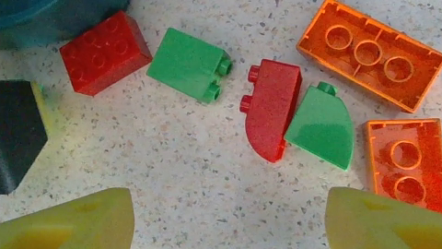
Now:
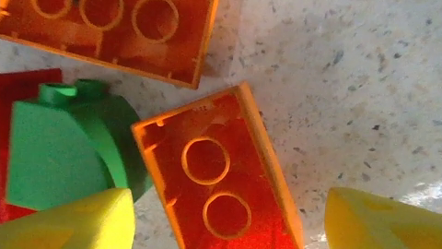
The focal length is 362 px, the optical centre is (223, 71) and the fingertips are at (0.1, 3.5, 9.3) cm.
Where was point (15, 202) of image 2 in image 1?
[289, 140]
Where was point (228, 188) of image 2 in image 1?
[414, 175]
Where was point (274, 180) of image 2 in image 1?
out of view
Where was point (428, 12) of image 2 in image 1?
out of view
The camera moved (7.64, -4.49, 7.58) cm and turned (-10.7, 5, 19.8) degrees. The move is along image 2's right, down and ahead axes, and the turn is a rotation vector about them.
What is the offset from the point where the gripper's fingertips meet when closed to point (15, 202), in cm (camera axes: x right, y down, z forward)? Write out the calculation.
Same point in image 1: (289, 140)
Lens distortion: small
With the camera's turn undone = (289, 140) rotated by (10.7, -5, -19.8) degrees = (264, 52)
Shift in x = 264 - 15 = 249 px
Pixels from centre = 264 - 223 = 41 px
Depth = (focal length * move right - pixels from centre * move ahead) / shift = (362 * 7.64 - 41 * 7.58) / 249 = (2765.68 - 310.78) / 249 = 2454.9 / 249 = 9.9 cm
Right of the camera = (x - centre x) * depth / focal length = (15 - 223) * 9.9 / 362 = -5.7 cm
Down from the camera = (y - centre y) * depth / focal length = (202 - 71) * 9.9 / 362 = 3.6 cm
From the fingertips = (right, down, depth) - fingertips = (-5.7, 3.6, 9.9) - (0.1, 3.5, 9.3) = (-5.8, 0.1, 0.6) cm
Would closing now pinch that exact spot? no
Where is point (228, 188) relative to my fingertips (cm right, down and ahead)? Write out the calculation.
Same point in image 1: (414, 175)
Lens distortion: small
With the camera's turn undone = (414, 175) rotated by (10.7, -5, -19.8) degrees = (384, 43)
Shift in x = 384 - 228 = 156 px
Pixels from centre = 384 - 223 = 161 px
Depth = (focal length * move right - pixels from centre * move ahead) / shift = (362 * 7.64 - 161 * 7.58) / 156 = (2765.68 - 1220.38) / 156 = 1545.3 / 156 = 9.9 cm
Right of the camera = (x - centre x) * depth / focal length = (228 - 223) * 9.9 / 362 = 0.1 cm
Down from the camera = (y - centre y) * depth / focal length = (188 - 71) * 9.9 / 362 = 3.2 cm
From the fingertips = (right, down, depth) - fingertips = (0.1, 3.2, 9.9) - (0.1, 3.5, 9.3) = (0.0, -0.3, 0.6) cm
Would closing now pinch that exact spot? maybe
